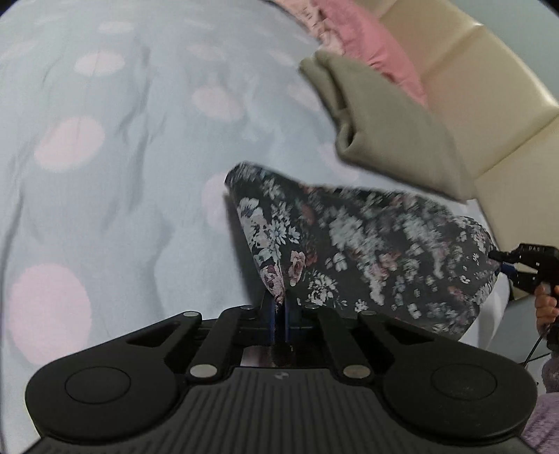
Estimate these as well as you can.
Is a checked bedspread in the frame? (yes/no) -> No.
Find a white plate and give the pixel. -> I'd need a view that shows the white plate, and this one doesn't.
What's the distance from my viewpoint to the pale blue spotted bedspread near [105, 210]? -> Approx. 5.3 inches.
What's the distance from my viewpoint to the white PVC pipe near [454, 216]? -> I don't see a white PVC pipe.
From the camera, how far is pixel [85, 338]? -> Approx. 4.0 inches.
